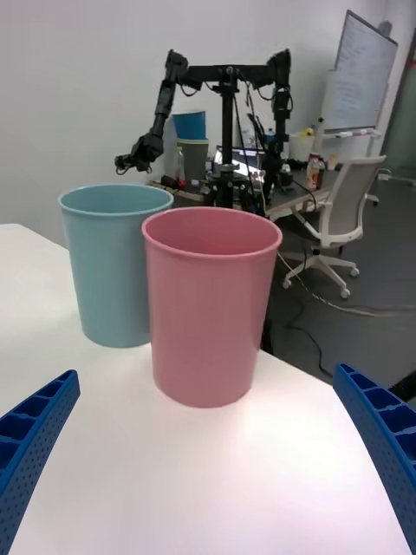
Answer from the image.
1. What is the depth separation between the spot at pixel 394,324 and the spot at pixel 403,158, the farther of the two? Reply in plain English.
Around 3797 millimetres deeper.
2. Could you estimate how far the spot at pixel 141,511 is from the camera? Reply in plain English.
Roughly 328 millimetres.
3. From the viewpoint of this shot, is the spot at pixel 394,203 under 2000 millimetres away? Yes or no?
no
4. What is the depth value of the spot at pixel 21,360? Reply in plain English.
It's roughly 503 millimetres from the lens.
